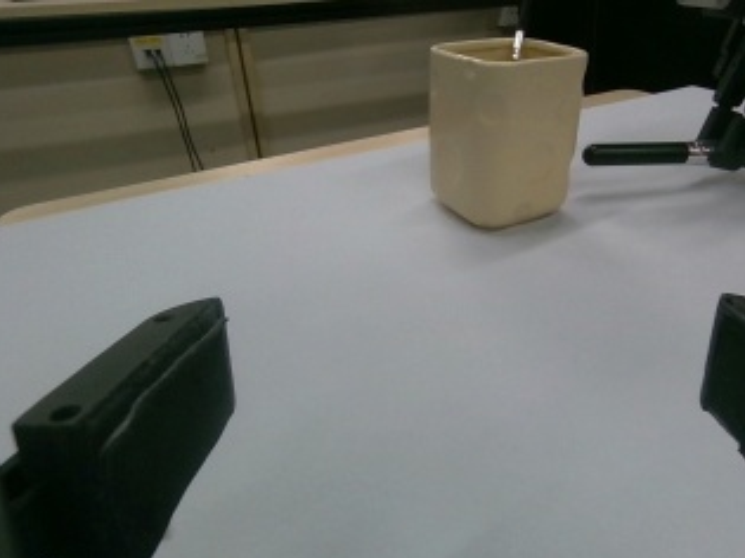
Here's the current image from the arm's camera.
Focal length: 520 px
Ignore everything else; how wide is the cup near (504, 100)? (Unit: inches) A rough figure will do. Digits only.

4

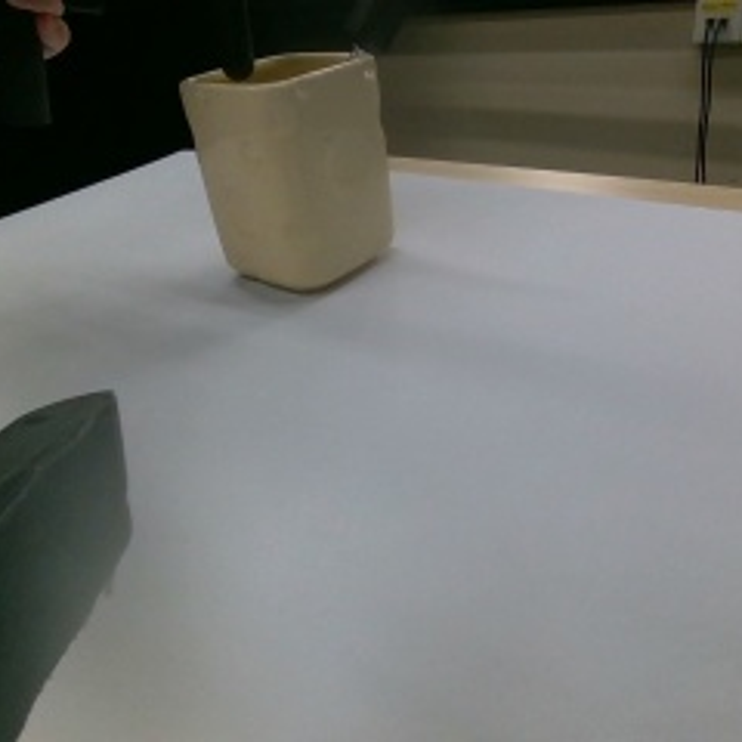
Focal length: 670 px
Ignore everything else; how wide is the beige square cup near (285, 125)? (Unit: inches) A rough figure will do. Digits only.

4

